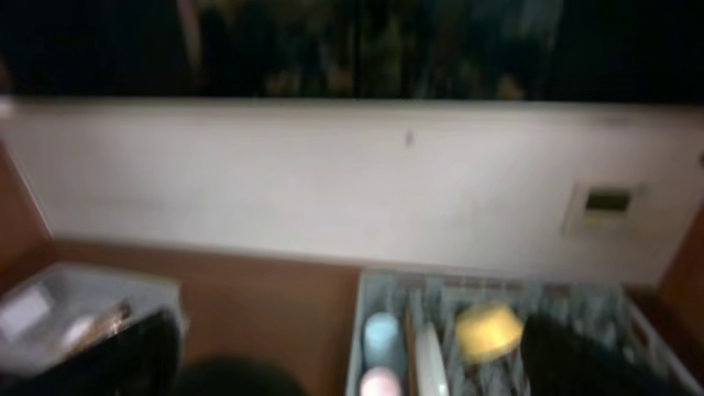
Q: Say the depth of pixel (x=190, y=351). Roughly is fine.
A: Looks like 683 mm.
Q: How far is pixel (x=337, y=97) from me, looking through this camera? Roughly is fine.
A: Close to 725 mm.
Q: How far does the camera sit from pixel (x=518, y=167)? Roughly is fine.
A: Maybe 728 mm.
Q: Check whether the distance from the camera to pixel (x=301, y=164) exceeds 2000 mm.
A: no
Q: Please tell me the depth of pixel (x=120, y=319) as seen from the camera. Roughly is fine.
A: Somewhere near 666 mm.
